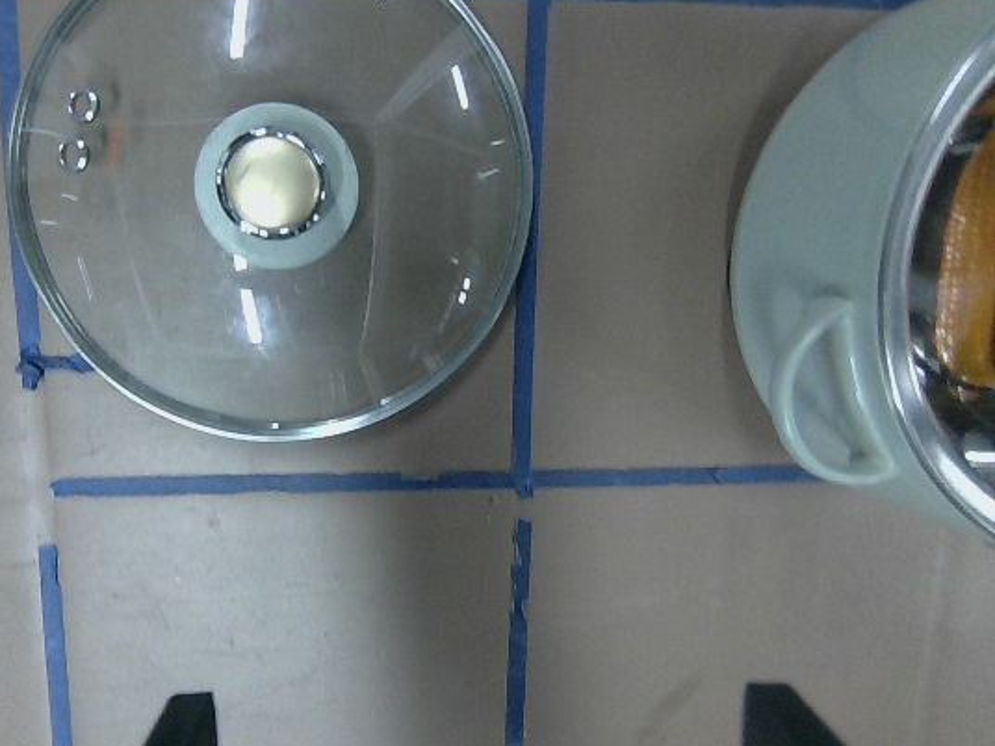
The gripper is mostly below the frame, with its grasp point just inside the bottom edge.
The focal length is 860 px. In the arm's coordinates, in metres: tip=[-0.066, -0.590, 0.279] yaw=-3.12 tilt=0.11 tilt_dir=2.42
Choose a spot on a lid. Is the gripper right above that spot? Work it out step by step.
Lid: at (401, 288)
Going straight down, the gripper lands at: (385, 420)
Error right in the image ≈ 0.009 m
Error up in the image ≈ 0.065 m
Image right, in the arm's axes = (cos(yaw), sin(yaw)) = (cos(-3.12), sin(-3.12)) = (-1.000, -0.022)
Image up, in the arm's axes = (-sin(yaw), cos(yaw)) = (0.022, -1.000)
Move = error right × image right + error up × image up = 0.009 × (-1.000, -0.022) + 0.065 × (0.022, -1.000) = (-0.008, -0.065) m
New position = tip + move = (-0.066, -0.590) + (-0.008, -0.065) = (-0.074, -0.655) m
Length of the move = √((-0.008)² + (-0.065)²) = 0.065 m
Lined up (within 0.02 m)? 0.065 ≥ 0.02, so no
